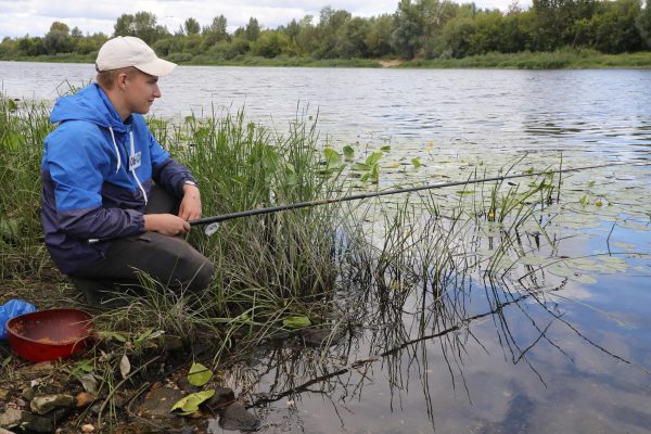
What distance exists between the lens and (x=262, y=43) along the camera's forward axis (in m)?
79.8

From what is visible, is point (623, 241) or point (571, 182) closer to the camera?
point (623, 241)

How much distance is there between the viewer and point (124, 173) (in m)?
3.02

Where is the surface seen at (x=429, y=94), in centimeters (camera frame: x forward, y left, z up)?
(2169, -337, 396)

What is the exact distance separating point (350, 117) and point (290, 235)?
10.5 metres

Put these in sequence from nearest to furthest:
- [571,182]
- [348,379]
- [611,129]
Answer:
[348,379] < [571,182] < [611,129]

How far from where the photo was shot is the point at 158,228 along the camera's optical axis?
2998mm

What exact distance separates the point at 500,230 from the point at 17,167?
10.8 feet

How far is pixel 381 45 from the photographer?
71.8 meters

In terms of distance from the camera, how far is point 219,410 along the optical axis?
2.63 meters

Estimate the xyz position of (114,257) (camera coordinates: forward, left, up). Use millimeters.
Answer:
(2979, 941, -181)

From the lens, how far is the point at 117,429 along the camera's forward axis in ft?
7.98

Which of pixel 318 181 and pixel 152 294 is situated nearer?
pixel 152 294

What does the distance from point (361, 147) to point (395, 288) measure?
17.5 feet

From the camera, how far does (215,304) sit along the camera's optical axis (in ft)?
10.5

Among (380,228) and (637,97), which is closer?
(380,228)

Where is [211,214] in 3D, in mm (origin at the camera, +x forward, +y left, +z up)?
(3887, 666, 16)

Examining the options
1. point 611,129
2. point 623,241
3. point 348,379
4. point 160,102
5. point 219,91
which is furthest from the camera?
point 219,91

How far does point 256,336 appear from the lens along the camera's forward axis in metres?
3.20

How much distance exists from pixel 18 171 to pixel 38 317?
1415mm

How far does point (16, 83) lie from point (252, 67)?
3702 centimetres

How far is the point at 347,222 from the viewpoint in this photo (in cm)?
400

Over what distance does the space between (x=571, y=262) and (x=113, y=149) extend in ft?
9.41
